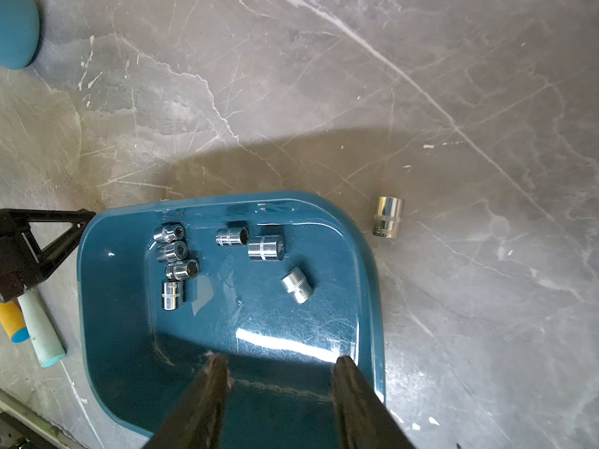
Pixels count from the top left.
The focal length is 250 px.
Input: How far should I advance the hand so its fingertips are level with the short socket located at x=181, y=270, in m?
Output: 0.130 meters.
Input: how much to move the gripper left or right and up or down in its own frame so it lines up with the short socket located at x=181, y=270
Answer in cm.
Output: Left by 8.6 centimeters / down by 5.3 centimeters.
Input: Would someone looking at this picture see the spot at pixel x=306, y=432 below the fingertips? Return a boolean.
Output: True.
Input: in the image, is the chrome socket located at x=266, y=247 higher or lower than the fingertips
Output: Higher.
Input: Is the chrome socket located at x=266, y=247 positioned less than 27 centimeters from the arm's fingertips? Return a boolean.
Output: True
